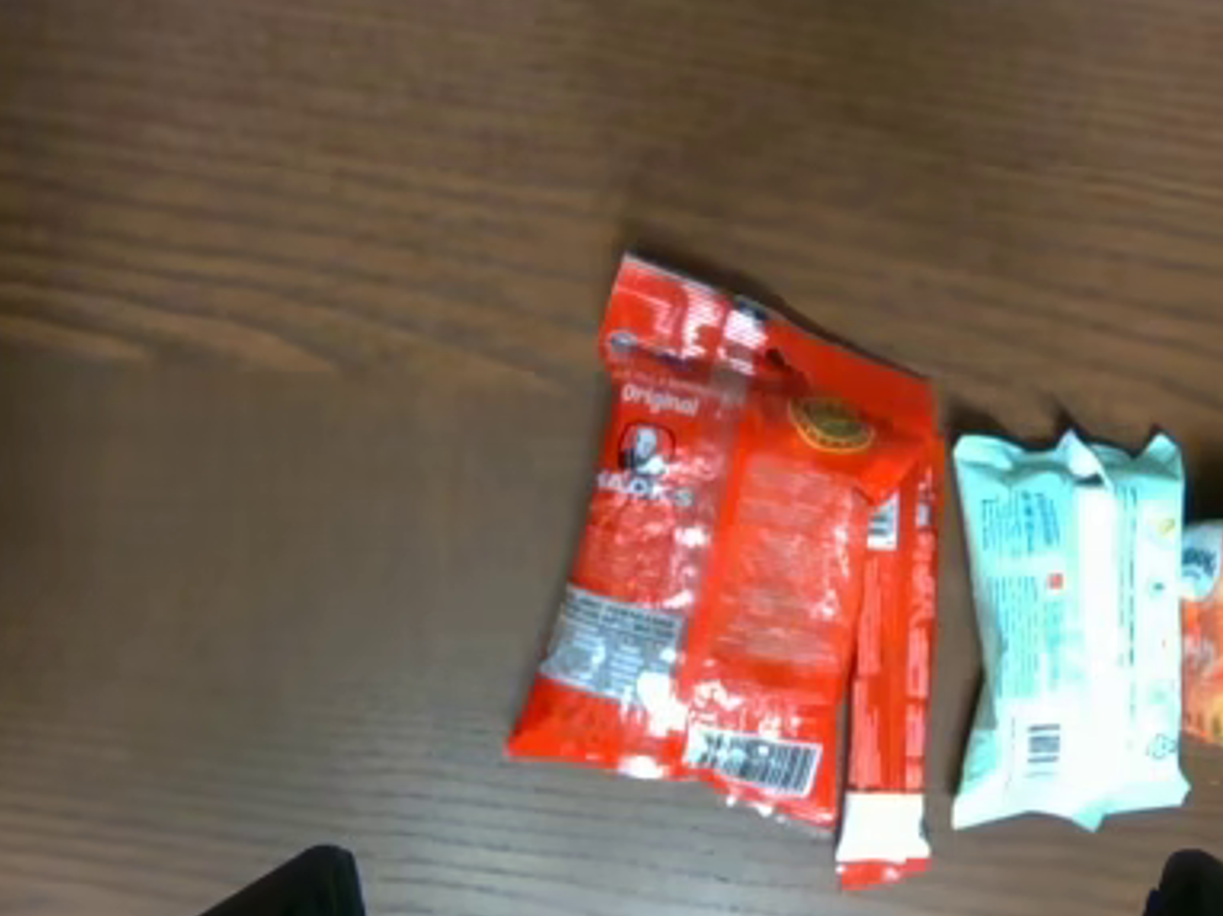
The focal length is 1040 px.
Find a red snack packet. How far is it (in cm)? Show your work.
Location: (763, 437)
Endpoints: (676, 779), (781, 317)
Apparent size = √((781 − 676)² + (779 − 317)²) = 474 px
Actual size ≈ 15.5 cm
Depth = focal length × actual size ÷ apparent size = 1040 × 15.5 ÷ 474 = 34.0 cm
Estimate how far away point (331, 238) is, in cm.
34.5
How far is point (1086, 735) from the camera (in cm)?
34.5
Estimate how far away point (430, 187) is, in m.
0.348
